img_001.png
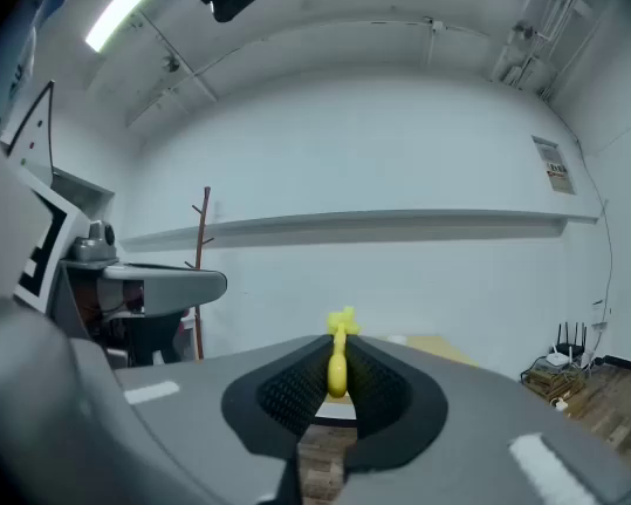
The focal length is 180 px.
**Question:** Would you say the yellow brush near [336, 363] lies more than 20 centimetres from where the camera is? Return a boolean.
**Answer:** False

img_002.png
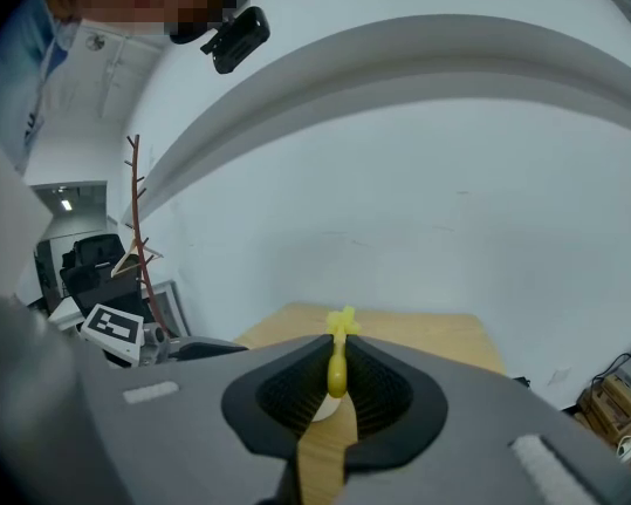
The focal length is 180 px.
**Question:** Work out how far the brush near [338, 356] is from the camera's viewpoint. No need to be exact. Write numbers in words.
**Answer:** Nine centimetres.

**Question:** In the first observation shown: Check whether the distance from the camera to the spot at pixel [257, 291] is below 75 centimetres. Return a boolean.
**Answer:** False

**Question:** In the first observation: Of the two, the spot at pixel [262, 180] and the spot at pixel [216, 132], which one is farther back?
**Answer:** The spot at pixel [216, 132].

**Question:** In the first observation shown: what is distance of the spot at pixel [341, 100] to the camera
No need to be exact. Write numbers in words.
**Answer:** One hundred eleven centimetres.

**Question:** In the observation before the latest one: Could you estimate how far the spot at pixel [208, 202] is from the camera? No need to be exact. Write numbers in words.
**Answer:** One hundred seventeen centimetres.

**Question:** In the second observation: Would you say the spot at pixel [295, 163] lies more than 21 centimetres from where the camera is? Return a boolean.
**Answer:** True

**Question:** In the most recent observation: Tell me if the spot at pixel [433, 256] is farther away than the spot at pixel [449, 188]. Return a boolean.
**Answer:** True

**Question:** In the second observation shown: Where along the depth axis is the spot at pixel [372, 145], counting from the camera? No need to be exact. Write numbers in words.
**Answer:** Forty-one centimetres.

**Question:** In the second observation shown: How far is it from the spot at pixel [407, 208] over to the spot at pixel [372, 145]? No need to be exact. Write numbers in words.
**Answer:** Nineteen centimetres.

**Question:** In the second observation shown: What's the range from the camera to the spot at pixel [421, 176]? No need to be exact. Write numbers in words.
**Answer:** Thirty-seven centimetres.

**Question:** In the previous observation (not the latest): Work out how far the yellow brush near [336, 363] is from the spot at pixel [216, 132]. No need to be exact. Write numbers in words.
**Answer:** Two hundred seven centimetres.

